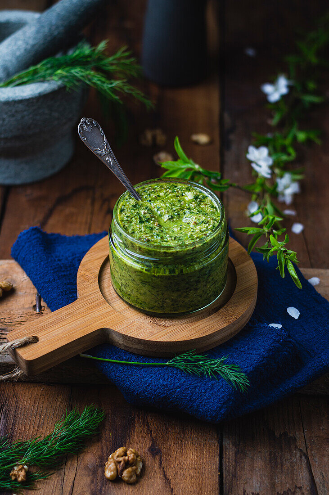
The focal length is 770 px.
- What's the camera's distance to the walnut piece at (123, 465)?
- Estimated at 50.9 cm.
- Can the hand, opened 1.4 cm, get around the walnut piece at (123, 465)? Reply YES or NO.
- NO
- What's your best estimate of how long the fresh dill sprig at (196, 367) is?
- Approximately 11.4 cm.
